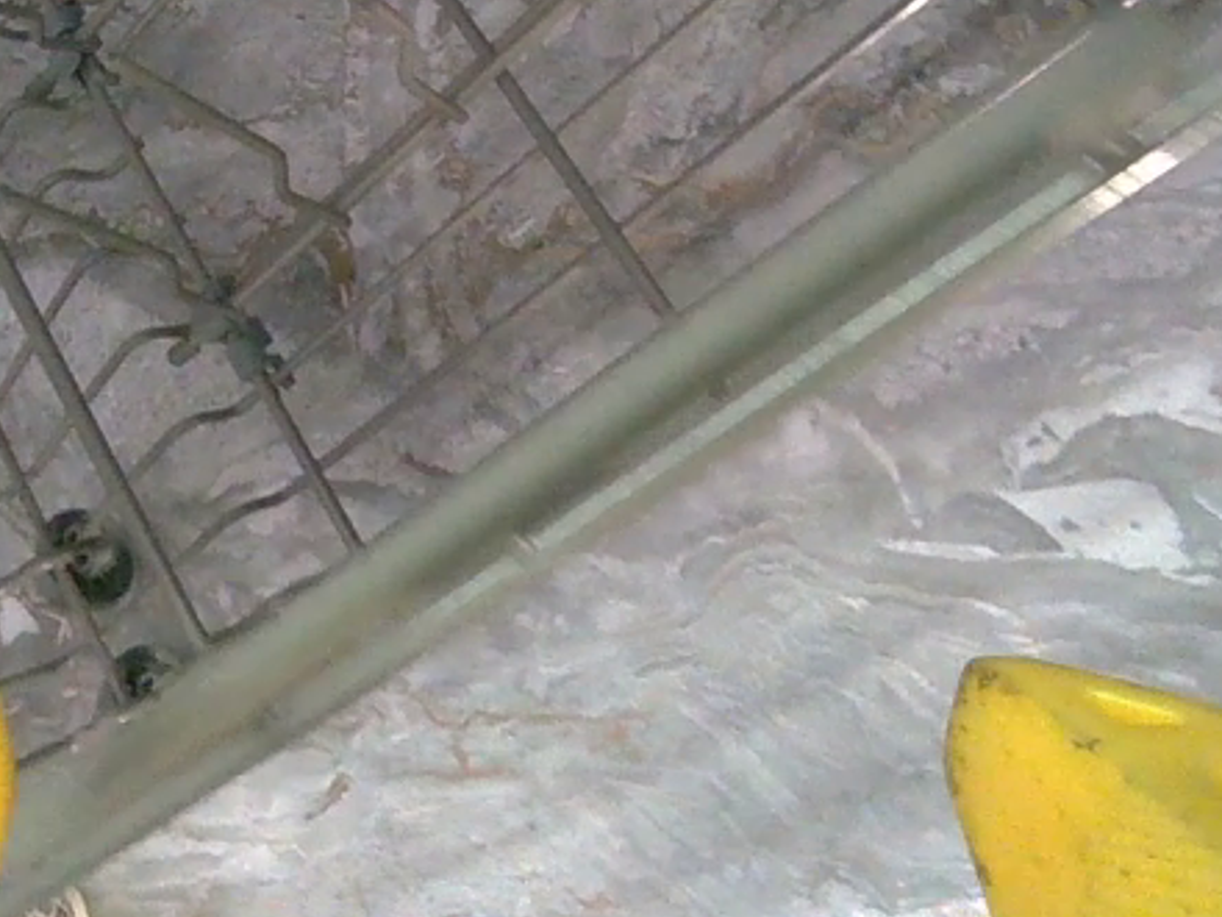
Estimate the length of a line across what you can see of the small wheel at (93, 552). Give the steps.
True span ~ 3.6 cm
Edge pixels: (70, 509), (118, 597)
Span in the image = sqrt((118 - 70)**2 + (597 - 509)**2) = 100 px
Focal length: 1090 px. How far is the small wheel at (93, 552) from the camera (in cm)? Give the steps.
Distance = focal length * true span / span in the image = 1090 * 3.6 / 100 = 39.2 cm
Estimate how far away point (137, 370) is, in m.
0.378
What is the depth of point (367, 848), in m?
0.335
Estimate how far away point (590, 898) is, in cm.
30.0
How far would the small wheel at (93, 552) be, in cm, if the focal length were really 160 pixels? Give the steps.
Distance = focal length * true span / span in the image = 160 * 3.6 / 100 = 5.8 cm
